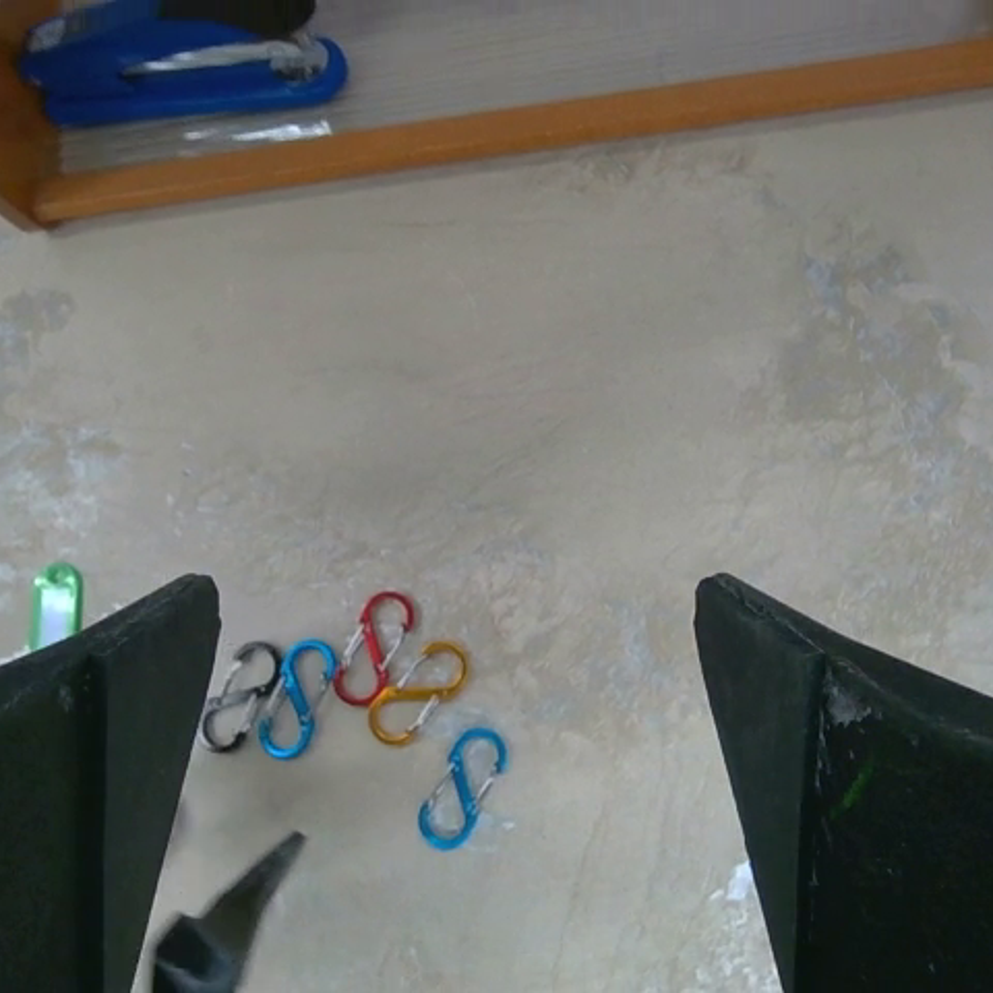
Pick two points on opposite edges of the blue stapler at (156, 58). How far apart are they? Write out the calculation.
True span ≈ 14.8 cm
Edge pixels: (19, 69), (333, 45)
Apparent span = √((333 - 19)² + (69 - 45)²) = 315 px
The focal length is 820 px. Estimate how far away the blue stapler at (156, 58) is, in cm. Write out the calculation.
Depth = focal length × true span / apparent span = 820 × 14.8 / 315 = 38.5 cm
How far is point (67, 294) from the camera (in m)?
0.400
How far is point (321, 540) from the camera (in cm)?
36.3
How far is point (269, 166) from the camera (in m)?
0.374
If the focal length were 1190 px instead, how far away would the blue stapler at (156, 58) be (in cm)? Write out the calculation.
Depth = focal length × true span / apparent span = 1190 × 14.8 / 315 = 55.9 cm
